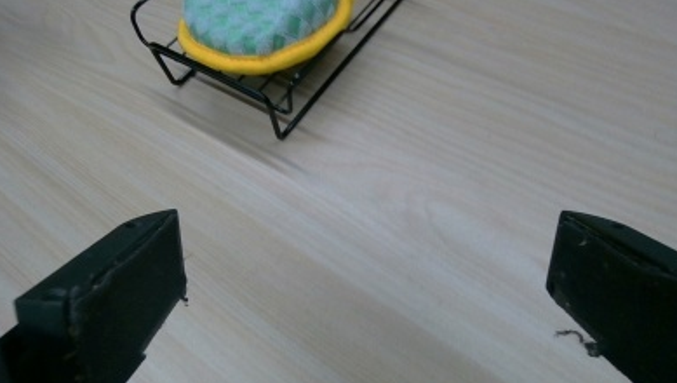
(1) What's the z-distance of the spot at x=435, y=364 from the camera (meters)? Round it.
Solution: 0.20 meters
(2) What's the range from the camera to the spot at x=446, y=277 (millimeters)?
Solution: 217 millimeters
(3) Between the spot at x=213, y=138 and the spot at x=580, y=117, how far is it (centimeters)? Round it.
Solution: 26 centimeters
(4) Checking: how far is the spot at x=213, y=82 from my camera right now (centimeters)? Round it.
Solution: 30 centimeters
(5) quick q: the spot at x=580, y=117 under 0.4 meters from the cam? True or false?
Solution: true
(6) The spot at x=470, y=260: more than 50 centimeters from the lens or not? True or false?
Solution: false
